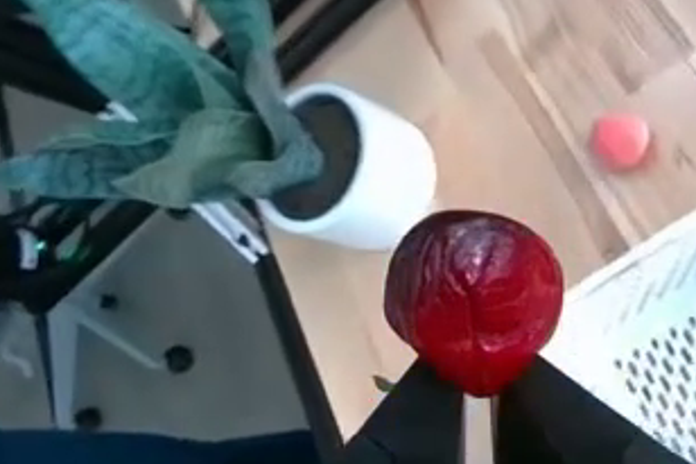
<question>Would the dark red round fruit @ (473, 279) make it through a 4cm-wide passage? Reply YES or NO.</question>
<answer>YES</answer>
